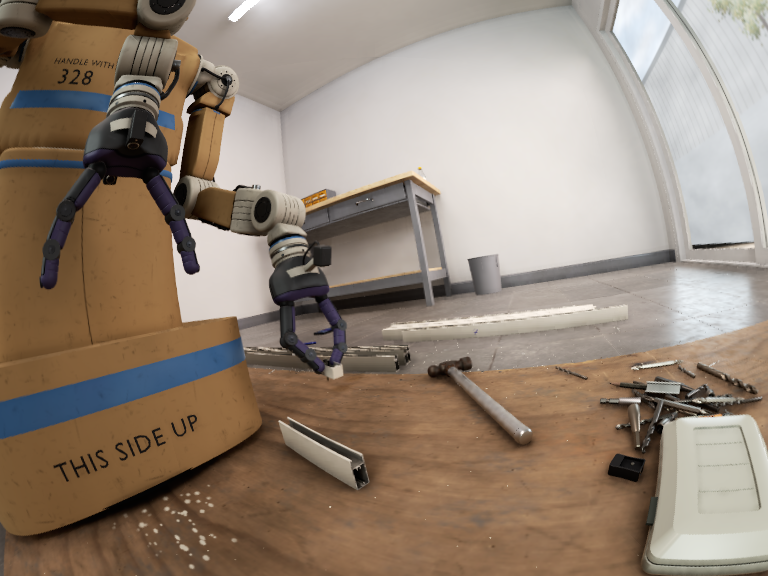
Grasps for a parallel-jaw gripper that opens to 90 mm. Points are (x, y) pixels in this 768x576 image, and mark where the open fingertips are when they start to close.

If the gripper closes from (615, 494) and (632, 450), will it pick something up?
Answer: Yes

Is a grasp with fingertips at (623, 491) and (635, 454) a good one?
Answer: Yes

